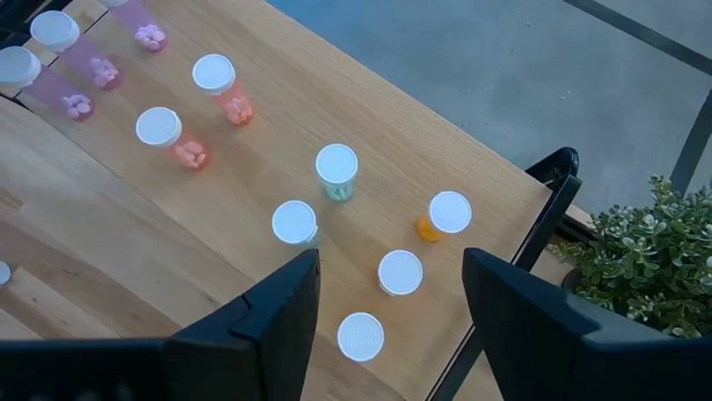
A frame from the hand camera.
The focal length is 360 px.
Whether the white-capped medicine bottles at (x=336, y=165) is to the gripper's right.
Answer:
No
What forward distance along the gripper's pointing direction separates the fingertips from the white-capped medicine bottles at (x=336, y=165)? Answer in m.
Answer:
Around 0.122 meters to go.
